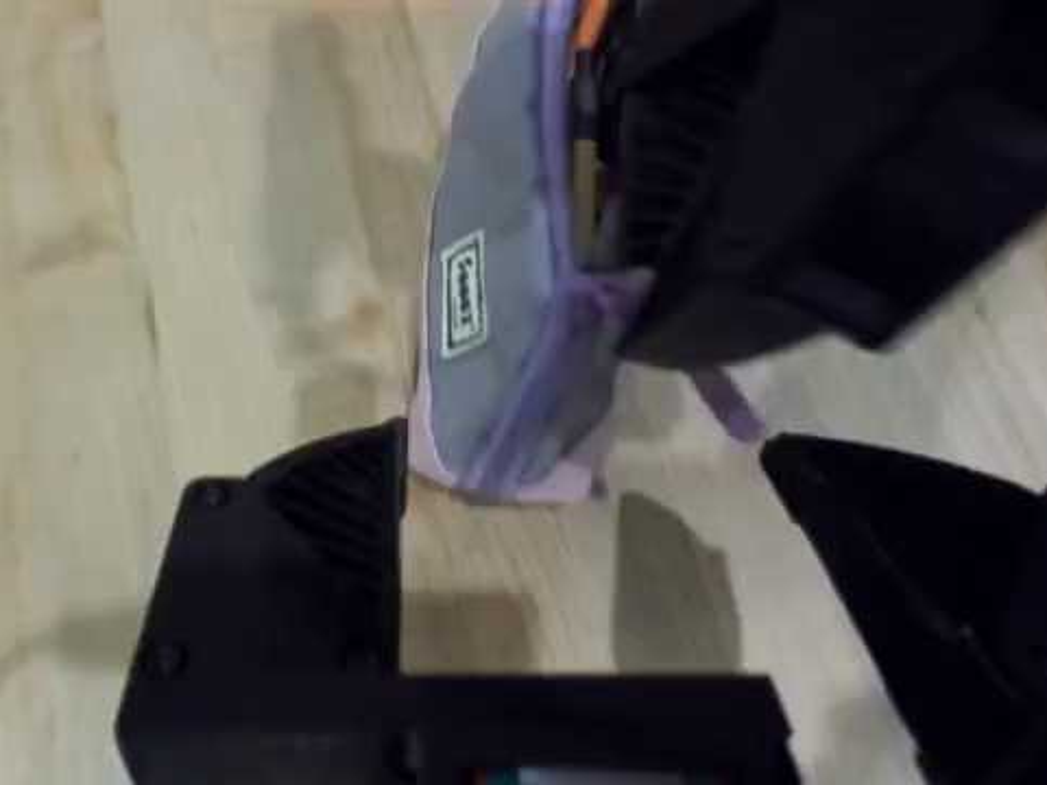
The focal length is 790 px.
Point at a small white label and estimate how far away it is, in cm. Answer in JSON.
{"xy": [463, 258], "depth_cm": 26.4}
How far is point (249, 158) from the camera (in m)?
0.349
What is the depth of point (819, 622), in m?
0.295
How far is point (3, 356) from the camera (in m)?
0.312
